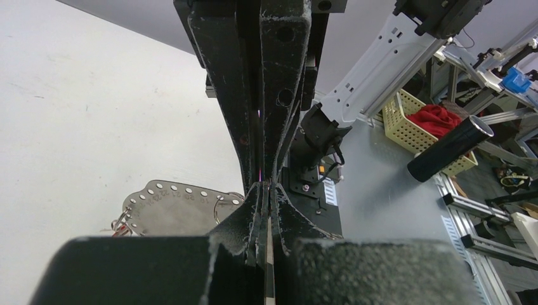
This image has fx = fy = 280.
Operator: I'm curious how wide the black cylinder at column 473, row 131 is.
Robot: 64 mm
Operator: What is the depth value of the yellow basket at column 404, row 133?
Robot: 826 mm
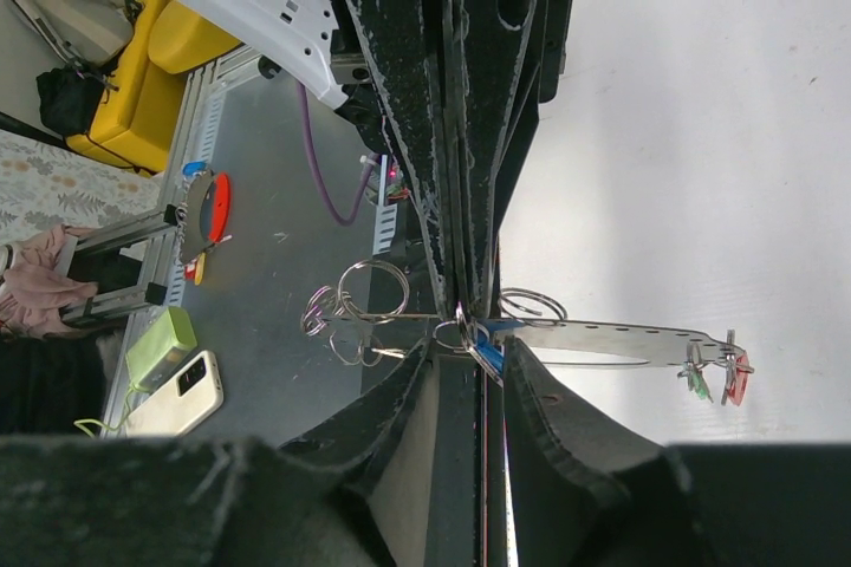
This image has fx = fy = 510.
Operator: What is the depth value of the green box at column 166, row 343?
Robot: 643 mm
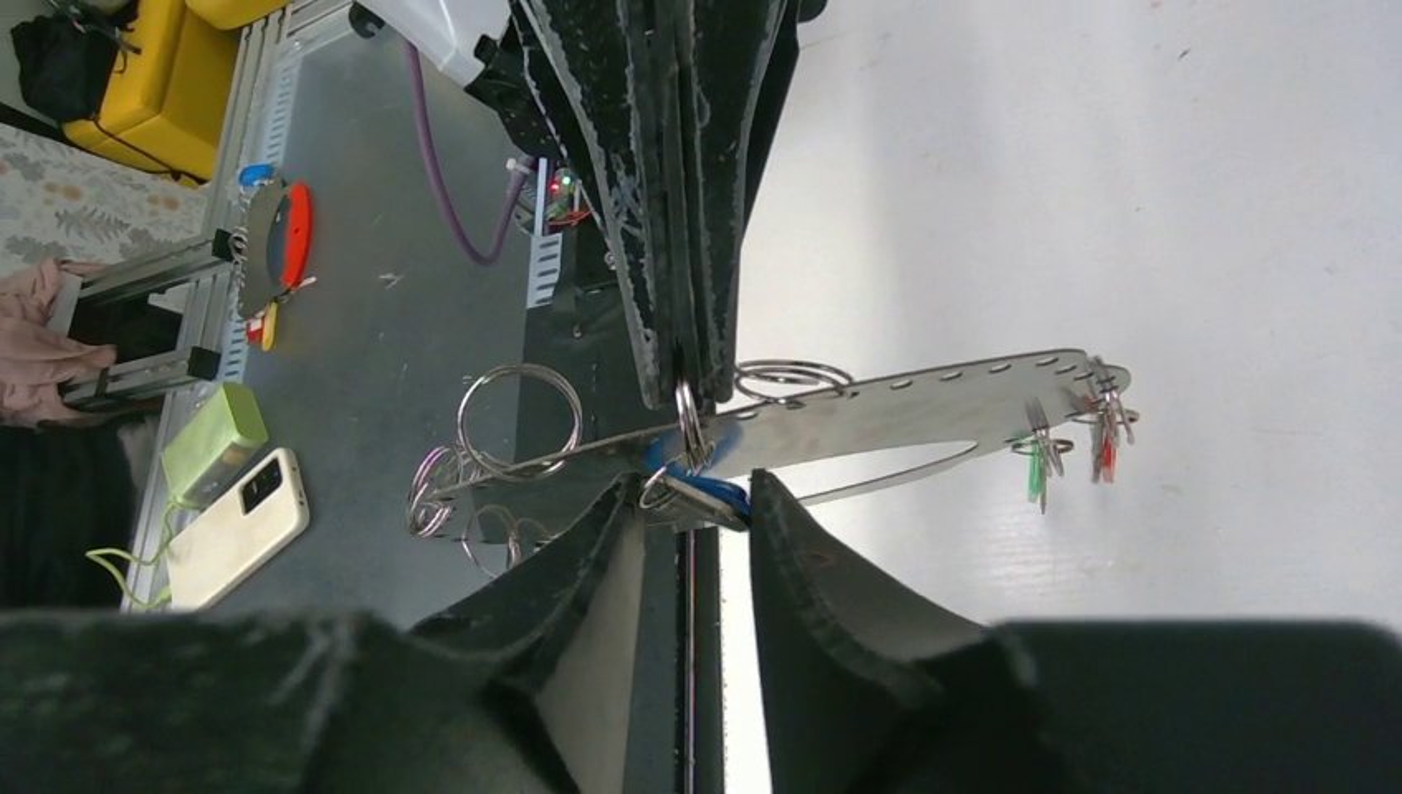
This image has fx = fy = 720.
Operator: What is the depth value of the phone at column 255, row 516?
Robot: 590 mm
